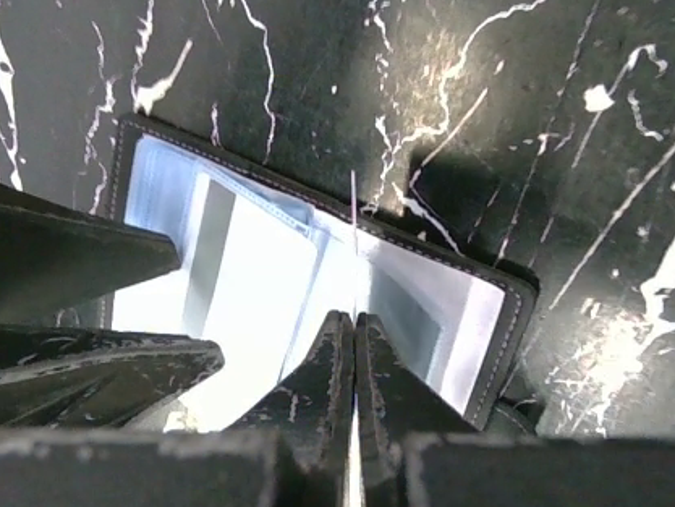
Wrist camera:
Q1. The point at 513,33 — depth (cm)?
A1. ~16.0 cm

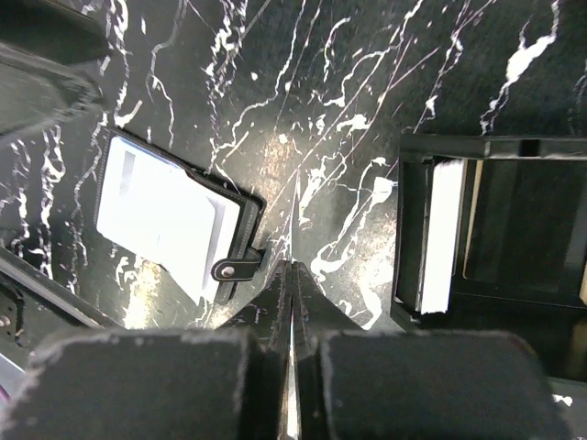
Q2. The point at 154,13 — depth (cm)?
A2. ~27.0 cm

